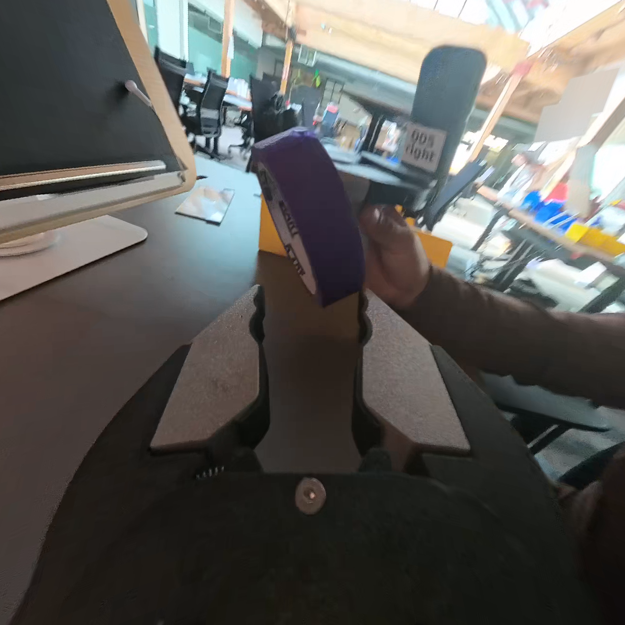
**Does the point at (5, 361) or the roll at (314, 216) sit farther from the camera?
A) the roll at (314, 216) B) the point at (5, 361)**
B

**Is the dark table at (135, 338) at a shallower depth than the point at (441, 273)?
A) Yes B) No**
A

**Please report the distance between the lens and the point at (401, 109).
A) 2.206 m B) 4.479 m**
A

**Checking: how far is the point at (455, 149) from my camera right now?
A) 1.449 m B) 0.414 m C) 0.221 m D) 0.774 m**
C

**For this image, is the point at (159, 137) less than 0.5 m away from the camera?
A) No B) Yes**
B

